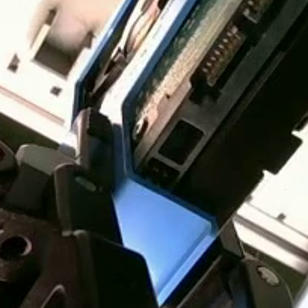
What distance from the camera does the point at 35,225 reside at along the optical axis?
0.360 ft

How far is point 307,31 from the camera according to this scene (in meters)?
0.118

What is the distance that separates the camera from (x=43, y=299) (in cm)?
9.5

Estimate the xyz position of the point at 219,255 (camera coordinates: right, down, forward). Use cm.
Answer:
(1.5, 2.3, 13.6)

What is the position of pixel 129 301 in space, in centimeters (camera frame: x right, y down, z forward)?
(-0.4, 2.2, 8.6)

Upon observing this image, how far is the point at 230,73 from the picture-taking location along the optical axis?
0.126 m

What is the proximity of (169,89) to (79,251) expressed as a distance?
0.190 ft

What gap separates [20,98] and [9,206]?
1.349 ft

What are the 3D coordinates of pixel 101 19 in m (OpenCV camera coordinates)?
(-0.041, -0.103, 0.472)

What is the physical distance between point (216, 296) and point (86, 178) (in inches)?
1.54

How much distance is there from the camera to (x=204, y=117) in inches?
5.05

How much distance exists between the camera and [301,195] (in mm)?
561

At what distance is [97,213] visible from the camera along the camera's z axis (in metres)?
0.110

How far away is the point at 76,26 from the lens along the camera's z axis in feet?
1.555

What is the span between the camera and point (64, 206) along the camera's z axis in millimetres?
106
